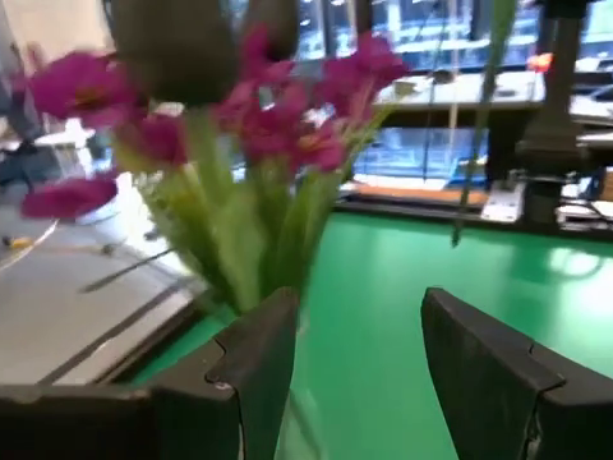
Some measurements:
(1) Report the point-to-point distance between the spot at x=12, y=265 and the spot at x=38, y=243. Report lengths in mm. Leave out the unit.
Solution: 313
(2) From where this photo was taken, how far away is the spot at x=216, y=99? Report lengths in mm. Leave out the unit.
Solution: 165
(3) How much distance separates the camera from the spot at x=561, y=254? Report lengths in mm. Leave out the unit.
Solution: 575
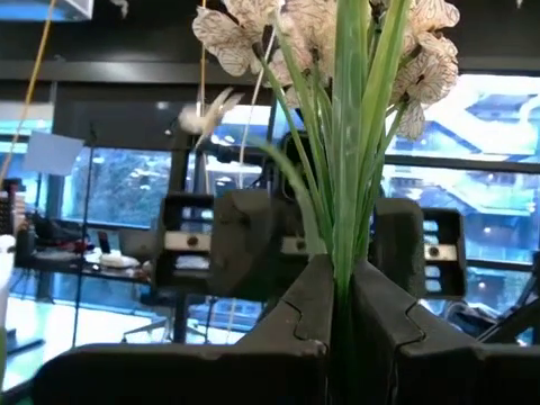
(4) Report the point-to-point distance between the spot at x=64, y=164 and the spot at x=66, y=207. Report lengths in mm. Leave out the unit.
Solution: 450
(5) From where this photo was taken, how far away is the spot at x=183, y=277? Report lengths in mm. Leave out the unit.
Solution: 216
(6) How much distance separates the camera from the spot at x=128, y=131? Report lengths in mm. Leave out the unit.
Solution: 3402
